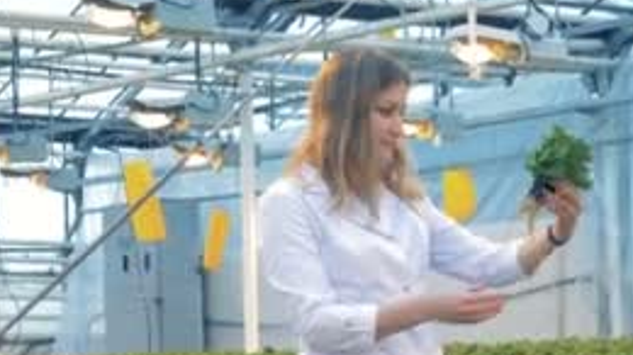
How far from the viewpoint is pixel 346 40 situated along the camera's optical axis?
1481cm

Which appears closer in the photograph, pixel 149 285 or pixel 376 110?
pixel 376 110

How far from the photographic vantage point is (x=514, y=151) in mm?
20777

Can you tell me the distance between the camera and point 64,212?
28539mm

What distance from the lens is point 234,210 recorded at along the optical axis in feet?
79.2

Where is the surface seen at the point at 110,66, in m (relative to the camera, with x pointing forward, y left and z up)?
(23.79, 2.56, 1.38)

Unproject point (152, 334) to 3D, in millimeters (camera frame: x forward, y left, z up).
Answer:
(23592, 2033, -1943)

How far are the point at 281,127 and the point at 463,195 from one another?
42.3 feet

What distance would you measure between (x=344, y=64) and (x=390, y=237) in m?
0.42

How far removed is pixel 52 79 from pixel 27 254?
4.76 metres

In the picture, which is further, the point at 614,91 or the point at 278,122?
the point at 278,122

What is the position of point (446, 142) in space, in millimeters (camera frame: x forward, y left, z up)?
(20529, -1402, 380)

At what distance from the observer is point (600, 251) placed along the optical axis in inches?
752

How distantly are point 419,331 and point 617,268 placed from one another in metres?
14.6

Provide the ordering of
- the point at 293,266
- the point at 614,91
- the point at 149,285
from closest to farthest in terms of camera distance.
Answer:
1. the point at 293,266
2. the point at 614,91
3. the point at 149,285

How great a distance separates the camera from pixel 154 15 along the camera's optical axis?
9.54 meters

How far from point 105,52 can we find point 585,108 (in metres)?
4.95

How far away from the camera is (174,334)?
2384 centimetres

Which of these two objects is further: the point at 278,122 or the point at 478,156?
the point at 278,122

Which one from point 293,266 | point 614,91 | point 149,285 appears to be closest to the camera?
point 293,266

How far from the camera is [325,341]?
4.25m

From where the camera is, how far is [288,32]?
19.6 metres

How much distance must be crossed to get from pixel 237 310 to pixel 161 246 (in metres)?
1.24
